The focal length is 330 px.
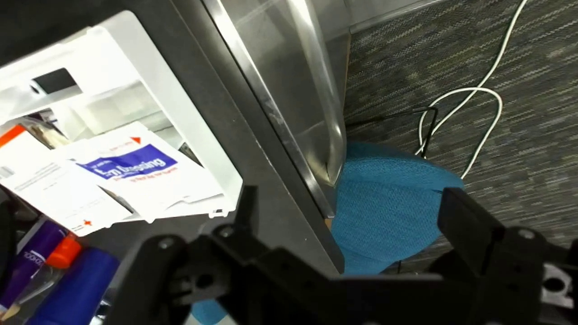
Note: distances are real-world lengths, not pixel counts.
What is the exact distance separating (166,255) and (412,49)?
120.1 centimetres

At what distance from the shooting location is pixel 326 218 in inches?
17.98

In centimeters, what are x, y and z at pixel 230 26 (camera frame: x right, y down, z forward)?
(-5.3, -12.4, 30.0)

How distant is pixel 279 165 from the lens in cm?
36.0

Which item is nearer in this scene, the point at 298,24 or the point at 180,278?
the point at 180,278

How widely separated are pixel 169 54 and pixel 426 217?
3.186 ft

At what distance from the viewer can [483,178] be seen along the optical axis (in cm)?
146.9

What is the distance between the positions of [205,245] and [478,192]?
1681mm

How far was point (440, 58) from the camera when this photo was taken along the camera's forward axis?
44.70 inches

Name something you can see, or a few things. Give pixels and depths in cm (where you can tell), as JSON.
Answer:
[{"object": "blue chair", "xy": [388, 208], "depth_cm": 109.0}, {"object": "purple bottle", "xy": [36, 259], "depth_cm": 46.5}, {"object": "blue band", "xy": [136, 164]}]

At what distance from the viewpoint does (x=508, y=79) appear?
1.146 meters

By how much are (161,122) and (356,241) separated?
108.2 centimetres

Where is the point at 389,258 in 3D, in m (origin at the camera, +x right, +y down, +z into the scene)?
(0.383, 0.369, 1.271)

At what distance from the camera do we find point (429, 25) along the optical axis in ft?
3.498

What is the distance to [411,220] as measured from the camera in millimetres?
1083

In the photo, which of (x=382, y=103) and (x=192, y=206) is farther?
(x=382, y=103)

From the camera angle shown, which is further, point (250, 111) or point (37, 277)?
point (37, 277)

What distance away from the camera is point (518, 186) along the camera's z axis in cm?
146.1
